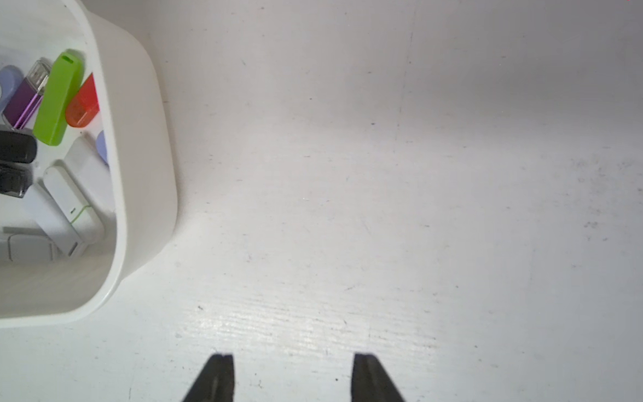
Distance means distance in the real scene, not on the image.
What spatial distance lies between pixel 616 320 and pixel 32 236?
35.4 centimetres

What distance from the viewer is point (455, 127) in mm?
194

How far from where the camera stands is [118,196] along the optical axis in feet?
0.53

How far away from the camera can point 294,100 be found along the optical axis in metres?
0.20

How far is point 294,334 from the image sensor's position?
0.23 meters

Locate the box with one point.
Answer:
(149, 157)

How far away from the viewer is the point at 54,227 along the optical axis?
0.24m

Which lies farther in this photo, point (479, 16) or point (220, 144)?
point (220, 144)

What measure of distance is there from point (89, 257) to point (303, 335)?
0.15 m

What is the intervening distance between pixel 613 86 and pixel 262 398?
242mm

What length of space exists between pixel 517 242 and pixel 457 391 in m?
0.08

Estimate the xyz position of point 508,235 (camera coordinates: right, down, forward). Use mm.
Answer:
(92, 15, 198)

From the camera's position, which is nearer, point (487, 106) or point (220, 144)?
point (487, 106)

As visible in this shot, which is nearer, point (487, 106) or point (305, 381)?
point (487, 106)

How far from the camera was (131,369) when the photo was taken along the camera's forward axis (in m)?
0.25

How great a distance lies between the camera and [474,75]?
0.619 ft

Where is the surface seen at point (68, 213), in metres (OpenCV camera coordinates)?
(-0.174, 0.008, 0.237)

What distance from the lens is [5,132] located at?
23.5 cm
